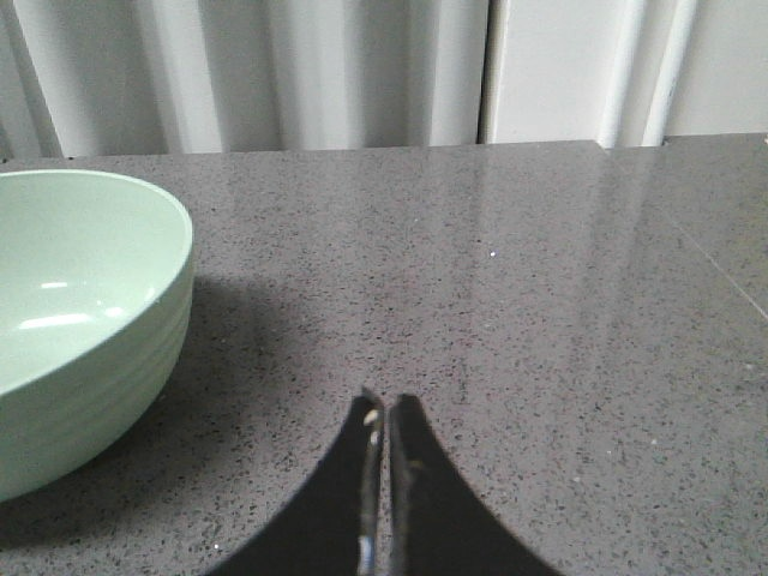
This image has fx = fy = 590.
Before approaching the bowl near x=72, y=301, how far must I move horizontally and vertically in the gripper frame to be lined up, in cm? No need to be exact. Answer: 19 to the left, 7 down
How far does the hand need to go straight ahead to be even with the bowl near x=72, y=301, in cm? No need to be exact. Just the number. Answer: 23
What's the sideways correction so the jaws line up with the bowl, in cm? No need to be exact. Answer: 19 to the left
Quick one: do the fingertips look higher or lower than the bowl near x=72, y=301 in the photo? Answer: lower
